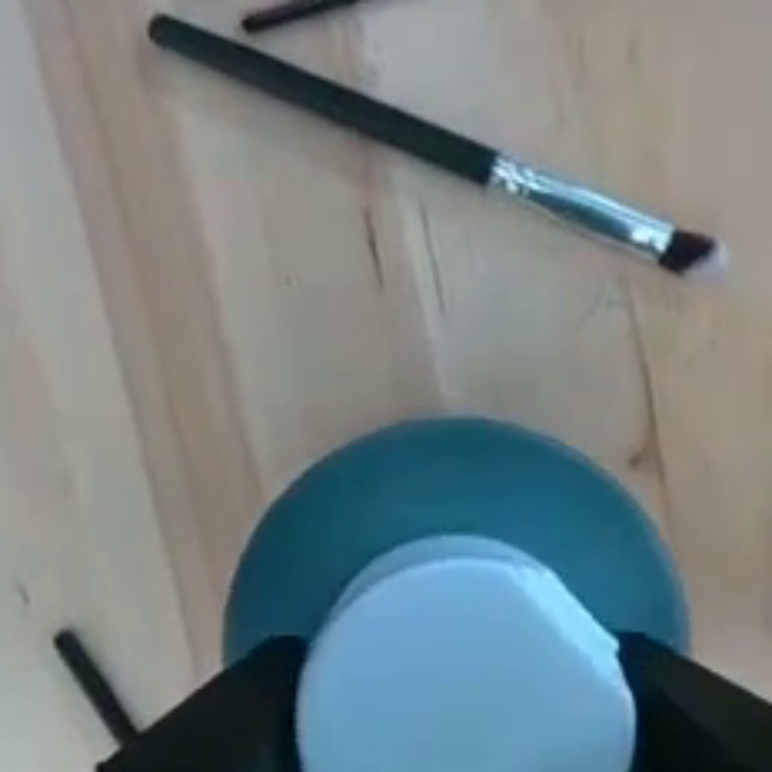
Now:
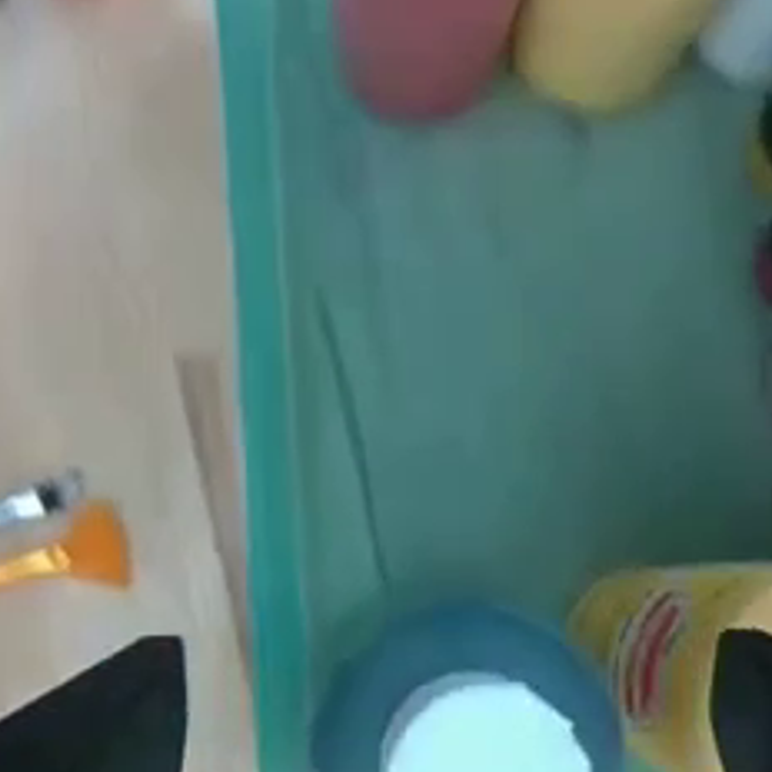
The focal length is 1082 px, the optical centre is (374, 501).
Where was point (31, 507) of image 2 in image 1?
out of view
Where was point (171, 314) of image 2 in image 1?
out of view
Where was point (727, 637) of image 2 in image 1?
on the gripper
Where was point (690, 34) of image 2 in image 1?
out of view
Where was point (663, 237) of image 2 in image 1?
out of view
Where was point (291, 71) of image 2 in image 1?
out of view
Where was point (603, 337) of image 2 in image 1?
out of view
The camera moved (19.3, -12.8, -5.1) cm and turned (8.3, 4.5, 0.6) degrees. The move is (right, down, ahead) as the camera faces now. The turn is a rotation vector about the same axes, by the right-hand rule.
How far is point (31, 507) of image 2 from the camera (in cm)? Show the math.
In image 1: out of view, so can't triangulate
Estimated depth ≈ 30.3 cm
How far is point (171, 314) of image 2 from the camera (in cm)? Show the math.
In image 1: out of view, so can't triangulate
Estimated depth ≈ 31.0 cm
